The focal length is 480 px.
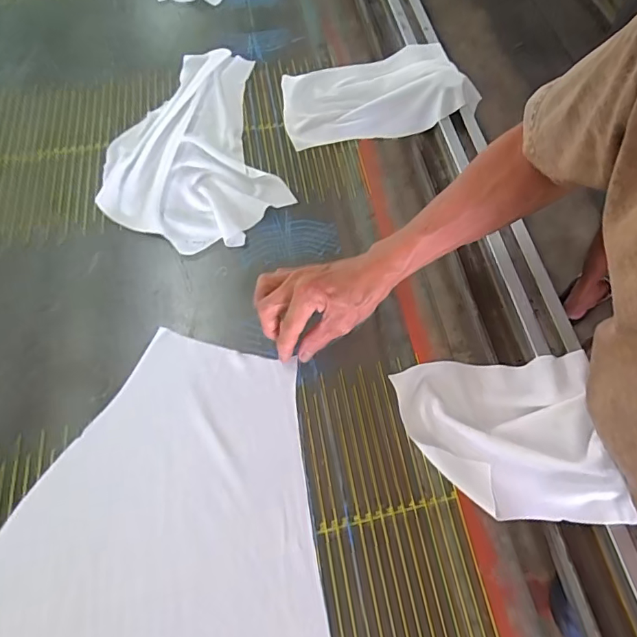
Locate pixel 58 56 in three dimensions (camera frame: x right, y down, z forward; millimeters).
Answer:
(-370, -380, 707)

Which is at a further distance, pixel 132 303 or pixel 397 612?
pixel 132 303

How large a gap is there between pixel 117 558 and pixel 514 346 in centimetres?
41.0

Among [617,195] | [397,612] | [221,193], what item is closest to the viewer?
[617,195]

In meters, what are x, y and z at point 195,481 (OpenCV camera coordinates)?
(-0.106, 0.143, 0.466)

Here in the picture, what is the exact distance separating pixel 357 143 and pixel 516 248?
254mm

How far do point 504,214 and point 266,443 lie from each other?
0.311 m

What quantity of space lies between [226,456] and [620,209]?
1.283 feet

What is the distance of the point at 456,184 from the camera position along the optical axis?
1.446 feet

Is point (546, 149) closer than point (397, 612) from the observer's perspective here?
Yes

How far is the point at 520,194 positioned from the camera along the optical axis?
41.3cm

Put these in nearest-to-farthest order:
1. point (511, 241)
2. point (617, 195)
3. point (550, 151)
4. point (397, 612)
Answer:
point (617, 195) < point (550, 151) < point (397, 612) < point (511, 241)

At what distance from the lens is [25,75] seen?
70.8 cm

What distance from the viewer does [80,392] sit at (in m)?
0.509

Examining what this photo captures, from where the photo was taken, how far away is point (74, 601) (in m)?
0.432

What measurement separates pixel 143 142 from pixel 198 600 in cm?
50.6

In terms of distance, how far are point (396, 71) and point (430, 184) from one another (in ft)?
0.636

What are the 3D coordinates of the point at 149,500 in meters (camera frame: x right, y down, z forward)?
(-0.143, 0.155, 0.459)

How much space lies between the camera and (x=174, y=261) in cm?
56.2

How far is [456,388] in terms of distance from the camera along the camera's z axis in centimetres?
49.0

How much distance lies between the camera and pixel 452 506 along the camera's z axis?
17.31 inches

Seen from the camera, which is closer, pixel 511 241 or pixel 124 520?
pixel 124 520

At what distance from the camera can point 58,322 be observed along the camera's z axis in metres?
0.531
